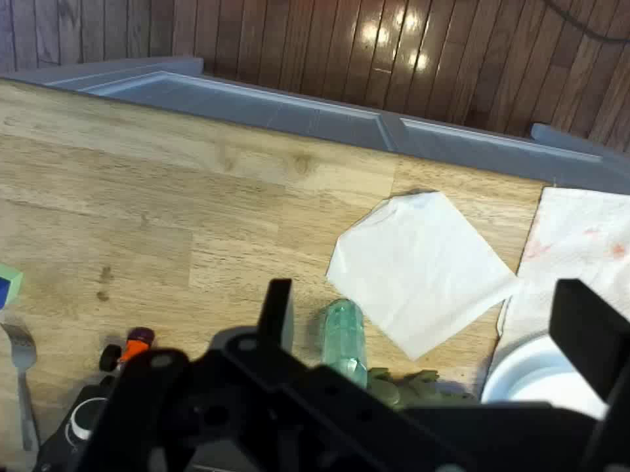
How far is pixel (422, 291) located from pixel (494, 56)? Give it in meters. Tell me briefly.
Roughly 1.0 m in a straight line.
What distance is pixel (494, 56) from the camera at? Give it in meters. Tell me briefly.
That's 1.3 m.
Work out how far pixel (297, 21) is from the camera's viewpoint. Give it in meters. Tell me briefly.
The depth is 1.3 m.
